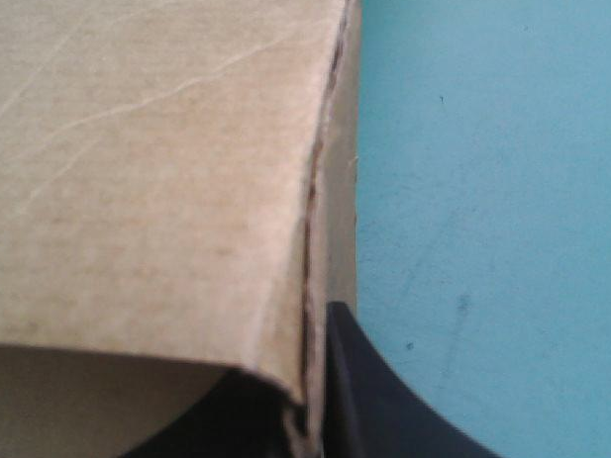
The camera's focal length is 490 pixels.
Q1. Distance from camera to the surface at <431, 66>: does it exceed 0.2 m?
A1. Yes

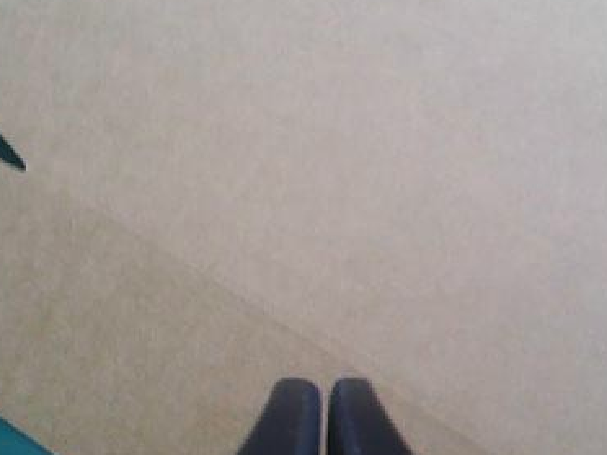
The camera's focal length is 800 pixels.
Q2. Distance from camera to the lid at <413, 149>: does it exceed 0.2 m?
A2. Yes

